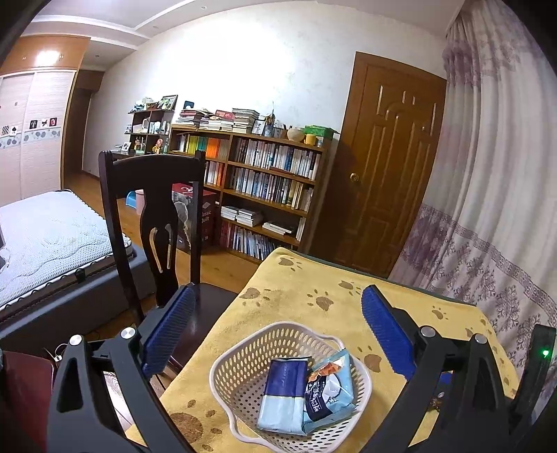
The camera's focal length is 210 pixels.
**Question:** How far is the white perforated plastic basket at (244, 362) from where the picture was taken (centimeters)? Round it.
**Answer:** Approximately 24 cm

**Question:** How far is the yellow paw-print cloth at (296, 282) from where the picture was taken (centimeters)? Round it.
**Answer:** Approximately 48 cm

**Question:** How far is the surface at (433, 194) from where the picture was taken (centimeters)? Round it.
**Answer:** Approximately 121 cm

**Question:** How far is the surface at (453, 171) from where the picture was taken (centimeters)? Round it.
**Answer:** Approximately 104 cm

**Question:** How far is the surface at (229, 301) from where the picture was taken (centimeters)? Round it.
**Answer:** Approximately 81 cm

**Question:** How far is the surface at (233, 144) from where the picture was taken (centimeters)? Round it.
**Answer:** Approximately 175 cm

